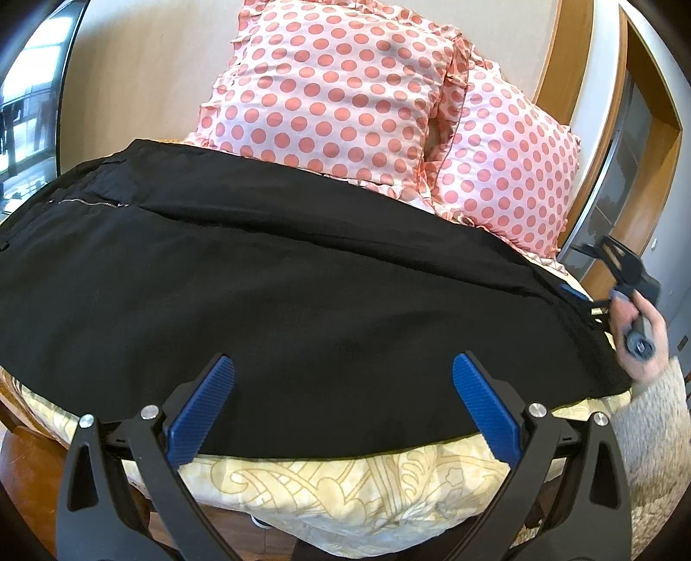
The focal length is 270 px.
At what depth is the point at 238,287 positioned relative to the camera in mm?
164

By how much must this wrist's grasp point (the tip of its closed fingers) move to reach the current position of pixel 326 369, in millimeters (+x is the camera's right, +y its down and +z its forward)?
(-10, 14, 10)

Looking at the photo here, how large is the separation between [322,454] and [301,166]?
454 millimetres

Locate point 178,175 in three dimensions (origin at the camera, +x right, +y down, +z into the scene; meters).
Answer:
(-0.207, -0.132, 0.262)

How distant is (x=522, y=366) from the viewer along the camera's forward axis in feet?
0.624

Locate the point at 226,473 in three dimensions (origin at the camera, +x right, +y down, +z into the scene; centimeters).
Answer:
(-5.2, 8.5, 8.5)

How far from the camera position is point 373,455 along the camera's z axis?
0.113 meters

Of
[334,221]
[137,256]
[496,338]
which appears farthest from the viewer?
[334,221]

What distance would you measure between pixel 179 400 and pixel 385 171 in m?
0.483

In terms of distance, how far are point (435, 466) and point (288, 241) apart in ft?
0.681

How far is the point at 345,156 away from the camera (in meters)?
0.443

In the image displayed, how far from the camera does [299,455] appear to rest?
0.099m

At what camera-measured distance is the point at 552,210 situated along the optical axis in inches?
19.00

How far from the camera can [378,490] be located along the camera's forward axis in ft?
0.320

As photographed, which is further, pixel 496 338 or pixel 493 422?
pixel 496 338

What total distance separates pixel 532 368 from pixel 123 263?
34.9 cm

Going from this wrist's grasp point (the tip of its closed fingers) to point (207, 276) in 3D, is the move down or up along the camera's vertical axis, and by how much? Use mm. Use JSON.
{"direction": "up", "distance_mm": 38}

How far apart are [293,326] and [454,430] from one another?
11.5 centimetres

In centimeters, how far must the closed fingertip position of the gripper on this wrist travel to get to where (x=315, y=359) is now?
2.2

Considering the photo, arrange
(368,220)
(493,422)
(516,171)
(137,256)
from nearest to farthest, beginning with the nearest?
(493,422), (137,256), (368,220), (516,171)

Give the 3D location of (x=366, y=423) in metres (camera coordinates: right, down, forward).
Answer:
(0.011, 0.072, 0.121)

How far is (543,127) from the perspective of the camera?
0.416m

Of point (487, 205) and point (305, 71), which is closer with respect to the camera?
point (305, 71)

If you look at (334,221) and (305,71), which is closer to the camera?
(334,221)

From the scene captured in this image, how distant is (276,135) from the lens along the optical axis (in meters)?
0.412

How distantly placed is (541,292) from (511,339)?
0.176m

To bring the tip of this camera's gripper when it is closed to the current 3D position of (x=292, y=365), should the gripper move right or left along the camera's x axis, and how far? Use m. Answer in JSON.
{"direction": "left", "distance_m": 0.028}
